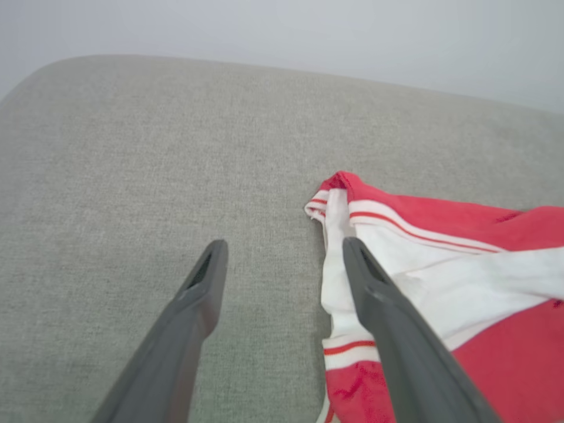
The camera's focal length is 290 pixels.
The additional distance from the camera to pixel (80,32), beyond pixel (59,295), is 25.4 cm.
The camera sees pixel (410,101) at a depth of 29.4 cm.
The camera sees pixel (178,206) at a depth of 21.2 cm.
